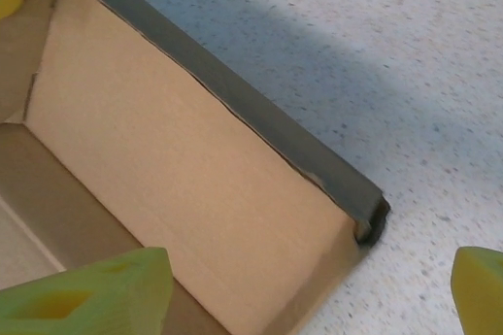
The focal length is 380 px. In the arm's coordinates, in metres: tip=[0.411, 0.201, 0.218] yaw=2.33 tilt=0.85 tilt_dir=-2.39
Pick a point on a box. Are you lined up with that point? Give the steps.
Box: at (132, 144)
Spot straight below the gripper: (310, 274)
Error right in the picture ≈ -0.127 m
Error up in the picture ≈ 0.089 m
Picture right, in the arm's axes = (cos(yaw), sin(yaw)) = (cos(2.33), sin(2.33)) = (-0.688, 0.725)
Picture up, in the arm's axes = (-sin(yaw), cos(yaw)) = (-0.725, -0.688)
Move = error right * picture right + error up * picture up = -0.127 * (-0.688, 0.725) + 0.089 * (-0.725, -0.688) = (0.023, -0.153) m
Target = tip + move = (0.411, 0.201) + (0.023, -0.153) = (0.434, 0.048) m
Length of the move = sqrt(0.023^2 + (-0.153)^2) = 0.155 m
Lined up (within 0.02 m)? 0.155 >= 0.02, so no
